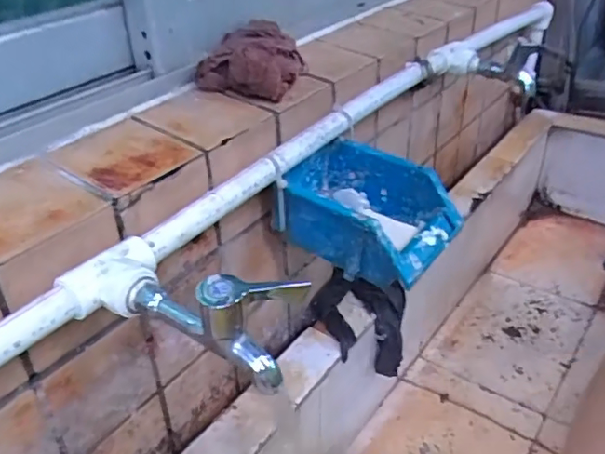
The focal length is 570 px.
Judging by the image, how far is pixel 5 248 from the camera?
373 mm

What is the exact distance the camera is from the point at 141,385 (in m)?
0.509

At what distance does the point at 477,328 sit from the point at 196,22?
2.234 feet

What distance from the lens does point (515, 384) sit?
88.7cm

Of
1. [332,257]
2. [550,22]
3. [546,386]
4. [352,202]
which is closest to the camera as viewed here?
[332,257]

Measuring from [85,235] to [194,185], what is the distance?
0.117 m

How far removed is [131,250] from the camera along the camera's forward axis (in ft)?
1.383

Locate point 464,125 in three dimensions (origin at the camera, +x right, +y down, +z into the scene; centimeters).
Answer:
(28.4, -17.9, 103.5)

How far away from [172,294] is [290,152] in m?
0.184

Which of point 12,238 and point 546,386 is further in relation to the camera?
point 546,386

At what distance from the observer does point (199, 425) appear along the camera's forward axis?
0.600 m

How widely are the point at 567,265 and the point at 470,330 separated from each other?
30.5cm

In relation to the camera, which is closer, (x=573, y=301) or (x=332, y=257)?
(x=332, y=257)

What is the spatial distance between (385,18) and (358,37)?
100mm

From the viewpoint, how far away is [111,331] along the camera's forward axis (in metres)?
0.458

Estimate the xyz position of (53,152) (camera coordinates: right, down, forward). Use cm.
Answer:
(-21.2, -6.4, 46.8)

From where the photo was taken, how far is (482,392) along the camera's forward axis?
86.7 cm

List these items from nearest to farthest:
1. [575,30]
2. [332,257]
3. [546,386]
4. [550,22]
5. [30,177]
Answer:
[30,177], [332,257], [546,386], [550,22], [575,30]

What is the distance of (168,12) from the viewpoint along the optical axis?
560 millimetres

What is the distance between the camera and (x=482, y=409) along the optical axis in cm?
84.3

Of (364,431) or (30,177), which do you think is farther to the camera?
(364,431)

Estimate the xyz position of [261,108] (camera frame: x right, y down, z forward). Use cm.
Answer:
(-4.4, -12.1, 58.4)

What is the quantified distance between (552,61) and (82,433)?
1.188 metres
